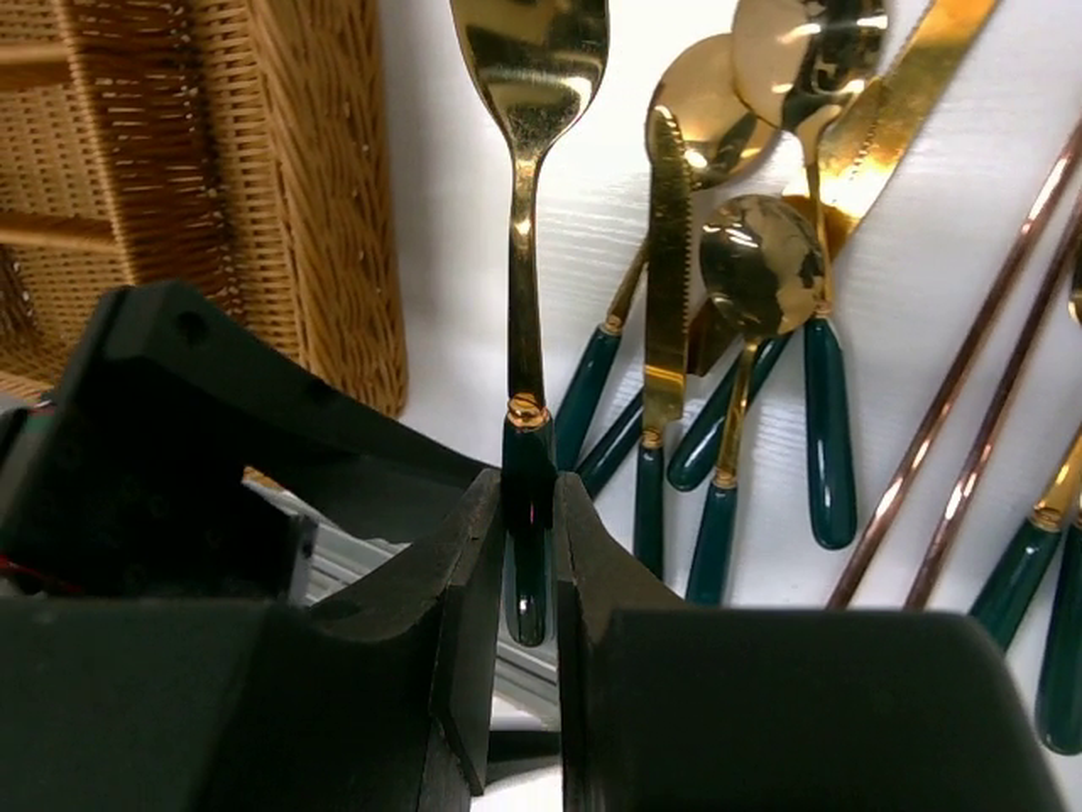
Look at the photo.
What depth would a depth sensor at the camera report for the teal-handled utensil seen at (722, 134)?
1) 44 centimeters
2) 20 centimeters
2) 20 centimeters
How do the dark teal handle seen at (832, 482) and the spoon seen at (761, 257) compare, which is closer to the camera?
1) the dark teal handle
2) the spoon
2) the spoon
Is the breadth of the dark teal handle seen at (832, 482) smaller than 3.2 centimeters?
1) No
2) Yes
2) Yes
